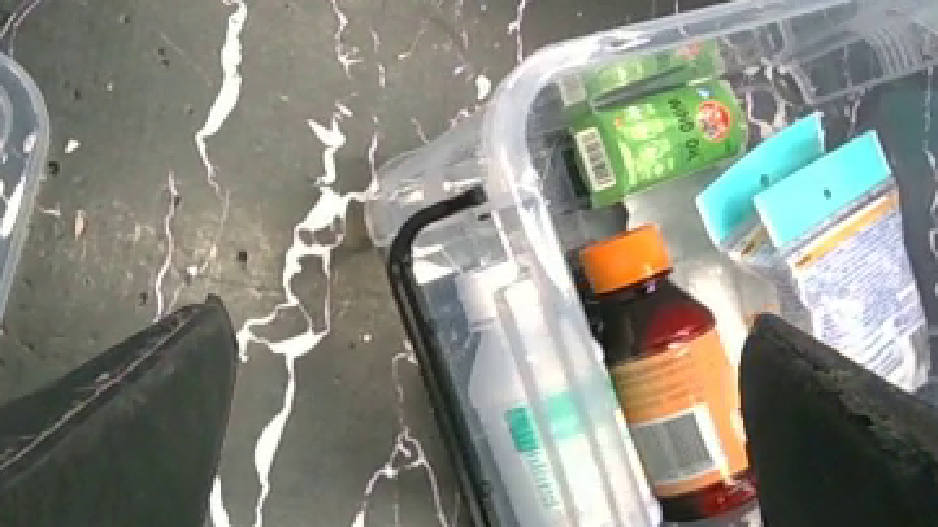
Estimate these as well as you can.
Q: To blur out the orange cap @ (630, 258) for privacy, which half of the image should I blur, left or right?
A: right
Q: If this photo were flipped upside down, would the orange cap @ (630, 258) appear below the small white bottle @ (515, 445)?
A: yes
